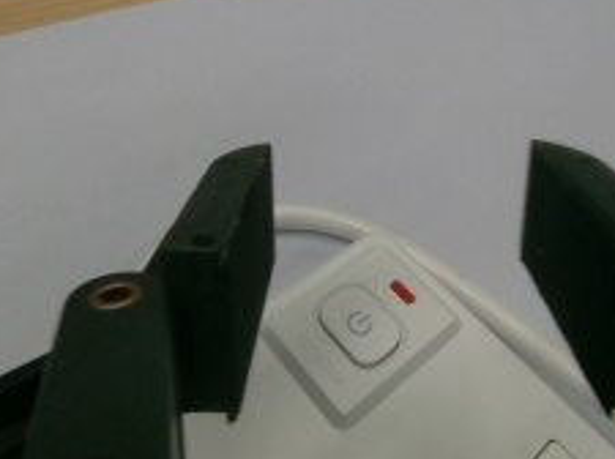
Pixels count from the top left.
The width of the power button is 18 mm.
As far as I can tell, the small red indicator is 141 mm from the camera.
